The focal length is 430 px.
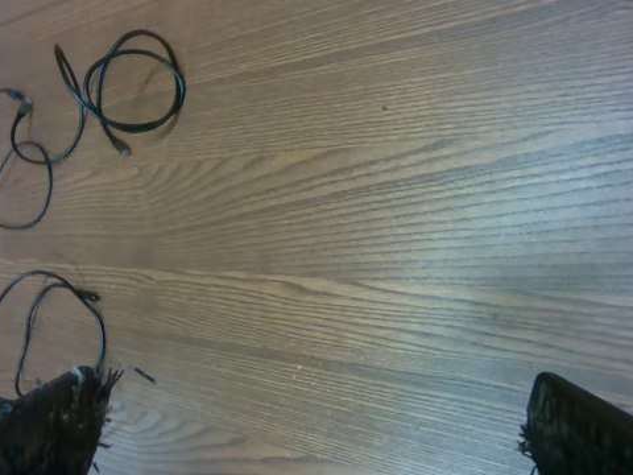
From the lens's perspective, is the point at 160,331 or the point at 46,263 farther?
the point at 46,263

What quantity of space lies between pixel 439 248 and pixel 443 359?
0.293 ft

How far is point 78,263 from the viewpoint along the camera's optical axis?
1.867 feet

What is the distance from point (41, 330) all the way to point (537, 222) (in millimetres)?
635

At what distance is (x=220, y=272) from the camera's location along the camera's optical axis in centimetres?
45.5

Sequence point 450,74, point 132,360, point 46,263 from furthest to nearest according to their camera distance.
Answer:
point 46,263 > point 132,360 > point 450,74

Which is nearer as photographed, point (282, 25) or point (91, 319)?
point (282, 25)

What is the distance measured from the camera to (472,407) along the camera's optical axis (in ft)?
1.085

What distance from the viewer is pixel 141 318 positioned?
50.9 centimetres

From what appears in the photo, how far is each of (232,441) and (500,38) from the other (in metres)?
0.445

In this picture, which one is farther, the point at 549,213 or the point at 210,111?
the point at 210,111

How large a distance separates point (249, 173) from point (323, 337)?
0.595ft

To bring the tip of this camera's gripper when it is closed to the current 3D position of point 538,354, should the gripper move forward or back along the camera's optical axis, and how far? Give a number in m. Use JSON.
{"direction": "forward", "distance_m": 0.216}

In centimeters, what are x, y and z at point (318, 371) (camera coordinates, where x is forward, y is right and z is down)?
(39.6, 0.2, 12.4)

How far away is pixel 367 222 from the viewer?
38.0cm

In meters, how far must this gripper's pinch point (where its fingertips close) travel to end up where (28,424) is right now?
0.055

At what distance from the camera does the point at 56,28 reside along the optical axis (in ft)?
2.044

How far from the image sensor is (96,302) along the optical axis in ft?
1.796

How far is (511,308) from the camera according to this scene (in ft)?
1.055

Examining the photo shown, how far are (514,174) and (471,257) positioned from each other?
72 millimetres

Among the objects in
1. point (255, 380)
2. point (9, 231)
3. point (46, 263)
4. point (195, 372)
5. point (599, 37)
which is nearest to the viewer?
point (599, 37)

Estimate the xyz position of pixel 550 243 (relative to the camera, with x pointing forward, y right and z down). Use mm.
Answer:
(311, 172, 4)

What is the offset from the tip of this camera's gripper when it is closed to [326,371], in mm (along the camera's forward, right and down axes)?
(297, 8, 88)

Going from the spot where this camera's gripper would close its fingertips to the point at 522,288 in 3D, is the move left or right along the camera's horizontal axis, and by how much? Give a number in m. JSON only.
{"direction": "right", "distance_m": 0.154}

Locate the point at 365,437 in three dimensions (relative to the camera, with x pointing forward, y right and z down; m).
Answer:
(0.371, 0.043, 0.174)

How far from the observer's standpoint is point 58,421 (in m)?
0.078

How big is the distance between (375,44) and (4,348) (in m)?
0.674
